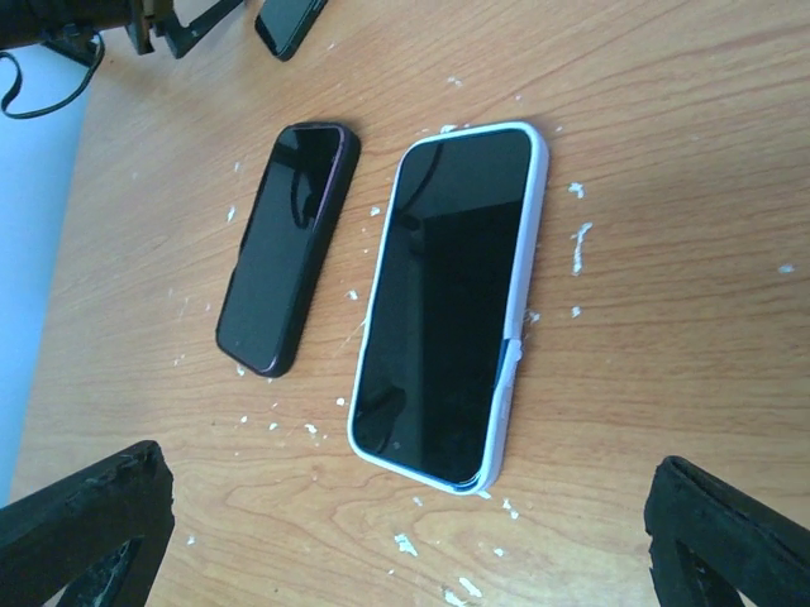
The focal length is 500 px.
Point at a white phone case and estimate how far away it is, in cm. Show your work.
Location: (538, 165)
Edge pixels: (417, 480), (480, 127)
Apparent size = sqrt((480 - 417)**2 + (480 - 127)**2) = 359 px
Actual size ~ 15.1 cm
Depth = focal length * actual size / apparent size = 500 * 15.1 / 359 = 21.0 cm
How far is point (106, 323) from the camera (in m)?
0.480
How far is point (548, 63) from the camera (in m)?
0.212
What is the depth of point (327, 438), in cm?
25.5
